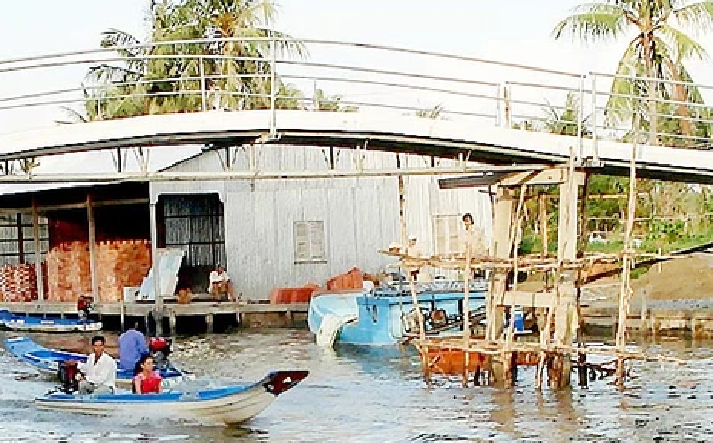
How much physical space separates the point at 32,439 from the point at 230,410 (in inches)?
125

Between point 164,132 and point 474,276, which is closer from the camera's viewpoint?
point 164,132

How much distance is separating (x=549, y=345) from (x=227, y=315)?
1790 cm

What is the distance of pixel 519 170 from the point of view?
29.8 metres

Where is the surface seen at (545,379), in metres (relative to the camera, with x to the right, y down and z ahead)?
(3.61, 3.03, 32.50)

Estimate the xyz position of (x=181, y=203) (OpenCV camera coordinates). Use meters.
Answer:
(-5.16, -0.54, 49.24)

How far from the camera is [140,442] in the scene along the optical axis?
81.8 feet

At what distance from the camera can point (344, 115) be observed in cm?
2663

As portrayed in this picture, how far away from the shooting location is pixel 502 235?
30.8 metres

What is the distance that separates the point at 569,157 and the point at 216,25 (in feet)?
98.3

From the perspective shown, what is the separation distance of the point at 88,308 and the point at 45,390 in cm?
1294

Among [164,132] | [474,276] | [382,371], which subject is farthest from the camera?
[474,276]

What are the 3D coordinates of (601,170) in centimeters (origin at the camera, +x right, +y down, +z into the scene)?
(430, -89, 2974)

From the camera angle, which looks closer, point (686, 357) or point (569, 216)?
point (569, 216)

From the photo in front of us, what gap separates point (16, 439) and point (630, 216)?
10707 millimetres

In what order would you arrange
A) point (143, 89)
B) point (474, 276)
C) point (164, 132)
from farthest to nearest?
point (143, 89), point (474, 276), point (164, 132)

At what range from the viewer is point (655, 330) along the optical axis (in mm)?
42959

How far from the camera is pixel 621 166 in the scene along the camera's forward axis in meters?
29.2

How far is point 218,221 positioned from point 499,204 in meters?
19.5

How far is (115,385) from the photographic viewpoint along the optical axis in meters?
27.6

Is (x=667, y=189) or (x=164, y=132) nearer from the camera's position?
(x=164, y=132)

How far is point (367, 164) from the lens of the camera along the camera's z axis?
48.1 m

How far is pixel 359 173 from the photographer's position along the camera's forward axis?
28414mm
